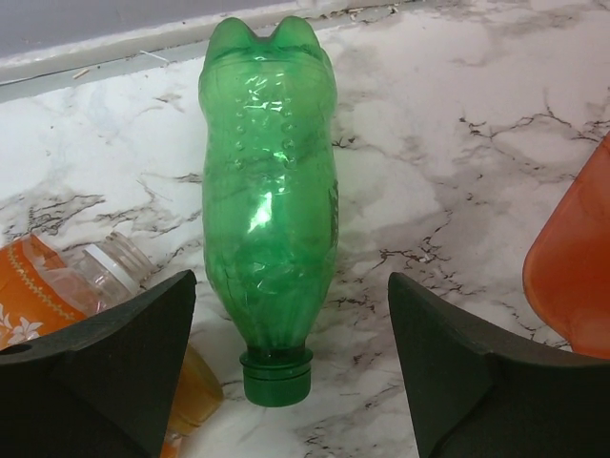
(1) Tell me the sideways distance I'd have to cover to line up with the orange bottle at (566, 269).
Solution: 13.5 cm to the right
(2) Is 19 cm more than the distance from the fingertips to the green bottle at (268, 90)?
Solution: yes
